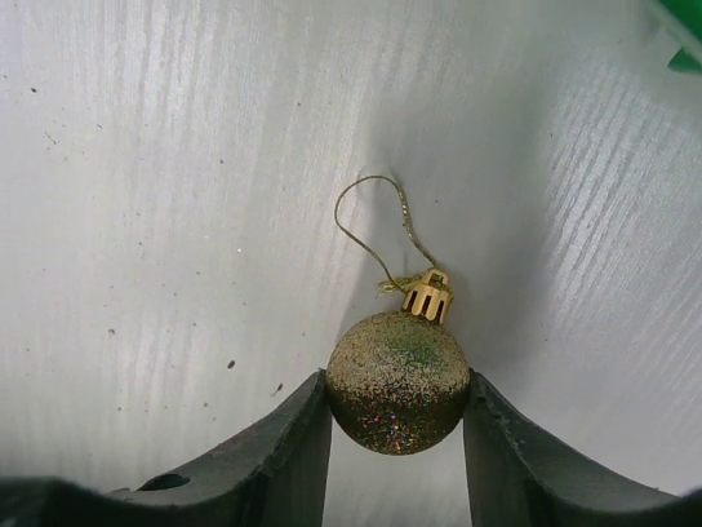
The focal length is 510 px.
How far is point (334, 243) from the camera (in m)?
0.138
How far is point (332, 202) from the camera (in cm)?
13.2
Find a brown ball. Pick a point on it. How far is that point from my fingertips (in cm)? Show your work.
Where the fingertips would meet: pixel (400, 383), depth ≈ 14.9 cm
Brown ball: pixel (396, 371), depth ≈ 12.5 cm
Ahead = object depth - fingertip depth = 12.5 - 14.9 = -2.4 cm
Right of the fingertips ≈ 0.0 cm
Down from the fingertips ≈ -0.6 cm
Straight-line distance = √(ahead² + right² + down²) = √((-2.4)² + 0.0² + (-0.6)²) = 2.5 cm
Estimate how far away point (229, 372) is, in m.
0.165
